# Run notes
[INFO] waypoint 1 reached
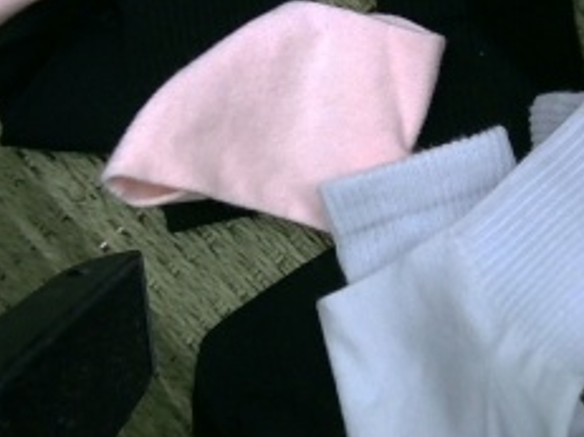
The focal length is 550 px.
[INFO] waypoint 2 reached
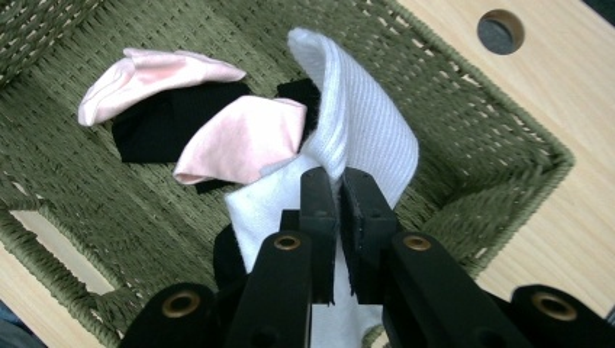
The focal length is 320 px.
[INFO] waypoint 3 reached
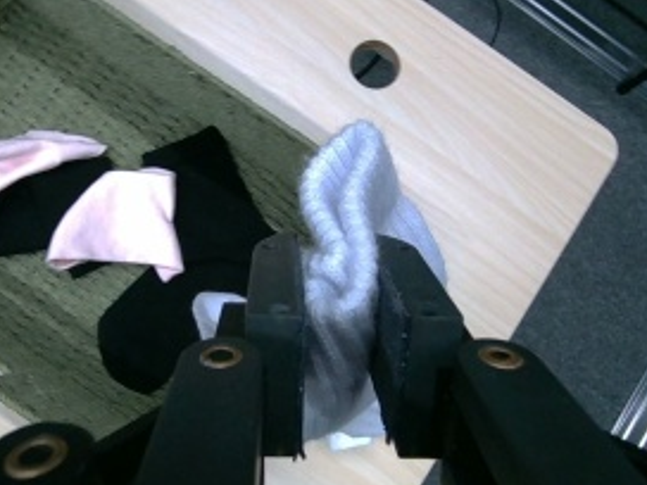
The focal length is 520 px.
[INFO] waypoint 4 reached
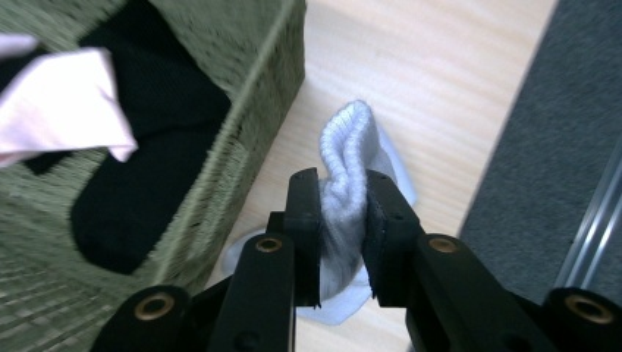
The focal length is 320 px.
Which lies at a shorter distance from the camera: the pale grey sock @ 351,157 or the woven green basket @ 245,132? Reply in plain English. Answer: The pale grey sock, by the look of it.
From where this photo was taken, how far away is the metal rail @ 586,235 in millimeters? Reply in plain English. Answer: It's 904 mm away.
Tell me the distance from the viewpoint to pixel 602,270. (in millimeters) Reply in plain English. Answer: 903 mm or so.
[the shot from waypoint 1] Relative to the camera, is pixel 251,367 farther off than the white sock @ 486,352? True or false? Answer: true
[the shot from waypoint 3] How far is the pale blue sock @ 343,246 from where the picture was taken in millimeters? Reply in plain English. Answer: About 93 mm from the camera.
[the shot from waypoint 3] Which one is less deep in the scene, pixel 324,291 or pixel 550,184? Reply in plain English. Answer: It looks like pixel 324,291 is nearer.
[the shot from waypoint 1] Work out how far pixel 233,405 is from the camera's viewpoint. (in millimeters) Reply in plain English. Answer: Around 208 mm.
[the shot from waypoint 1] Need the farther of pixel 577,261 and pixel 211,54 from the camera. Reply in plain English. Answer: Farther: pixel 211,54
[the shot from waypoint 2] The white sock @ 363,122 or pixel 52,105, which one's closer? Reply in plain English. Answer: The white sock @ 363,122, it seems.
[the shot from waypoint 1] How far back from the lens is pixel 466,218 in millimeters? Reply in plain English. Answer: Roughly 172 mm from the viewpoint.
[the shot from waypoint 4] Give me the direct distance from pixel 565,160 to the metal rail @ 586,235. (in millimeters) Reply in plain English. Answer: Roughly 220 mm in a straight line.
